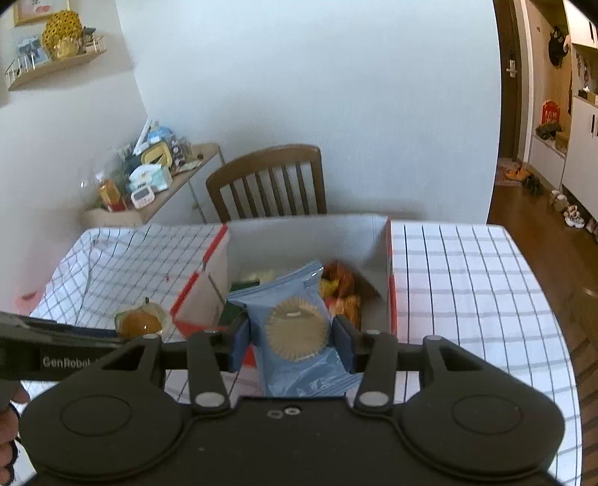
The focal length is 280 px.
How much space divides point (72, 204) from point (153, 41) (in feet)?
2.691

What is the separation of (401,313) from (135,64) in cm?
149.0

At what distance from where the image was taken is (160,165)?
898 mm

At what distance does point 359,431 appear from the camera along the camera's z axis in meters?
0.047

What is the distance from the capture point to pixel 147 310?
0.668ft

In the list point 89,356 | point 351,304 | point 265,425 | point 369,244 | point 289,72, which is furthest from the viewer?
point 289,72

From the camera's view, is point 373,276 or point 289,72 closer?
point 373,276

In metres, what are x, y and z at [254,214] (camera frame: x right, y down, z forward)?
(-0.157, -0.166, 1.128)

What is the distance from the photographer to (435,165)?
1070 mm

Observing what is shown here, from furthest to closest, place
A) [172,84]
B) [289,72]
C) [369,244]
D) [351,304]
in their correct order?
[172,84], [289,72], [369,244], [351,304]

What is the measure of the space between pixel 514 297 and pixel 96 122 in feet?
4.667

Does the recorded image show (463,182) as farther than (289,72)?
Yes

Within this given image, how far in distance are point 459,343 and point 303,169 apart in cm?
92.1

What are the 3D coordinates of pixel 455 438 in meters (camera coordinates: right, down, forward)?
(0.032, 0.036, 0.039)

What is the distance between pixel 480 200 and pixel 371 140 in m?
0.619

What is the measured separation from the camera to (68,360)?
90 mm

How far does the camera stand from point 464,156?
1.002 metres

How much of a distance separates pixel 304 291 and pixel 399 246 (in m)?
0.411

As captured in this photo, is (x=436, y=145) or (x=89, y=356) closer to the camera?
(x=89, y=356)

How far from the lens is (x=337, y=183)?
1244 mm

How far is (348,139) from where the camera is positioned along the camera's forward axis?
109.2 cm

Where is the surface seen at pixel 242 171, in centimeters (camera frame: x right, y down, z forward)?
(-19.2, -31.8, 101.3)

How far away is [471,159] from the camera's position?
99.9 centimetres
